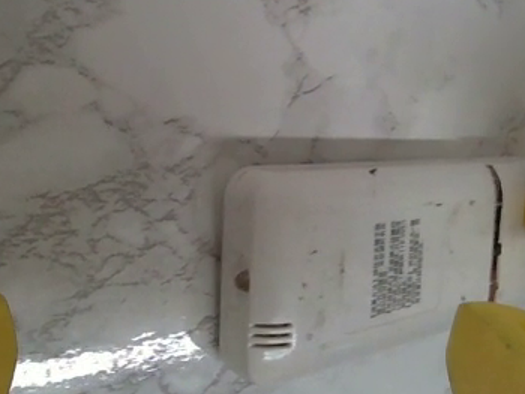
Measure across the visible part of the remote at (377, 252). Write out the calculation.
Actual size ≈ 5.0 cm
Endpoints: (375, 163), (381, 347)
Apparent size = √((381 - 375)² + (347 - 163)²) = 184 px
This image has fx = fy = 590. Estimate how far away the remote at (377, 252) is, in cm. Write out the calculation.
Distance = focal length · actual size / apparent size = 590 · 5.0 / 184 = 16.0 cm
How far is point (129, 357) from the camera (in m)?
0.137
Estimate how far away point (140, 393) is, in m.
0.140
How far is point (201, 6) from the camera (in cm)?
14.2
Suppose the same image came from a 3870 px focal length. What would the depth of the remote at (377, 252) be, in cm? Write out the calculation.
Distance = focal length · actual size / apparent size = 3870 · 5.0 / 184 = 105.2 cm
